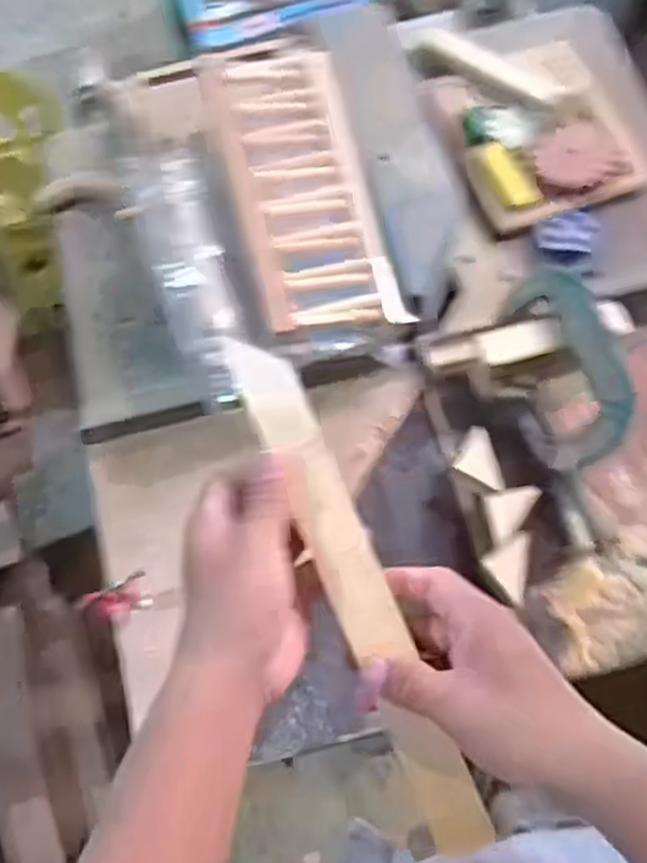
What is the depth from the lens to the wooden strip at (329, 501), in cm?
48.1
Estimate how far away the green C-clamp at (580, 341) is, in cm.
69.7
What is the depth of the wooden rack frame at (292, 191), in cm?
73.7
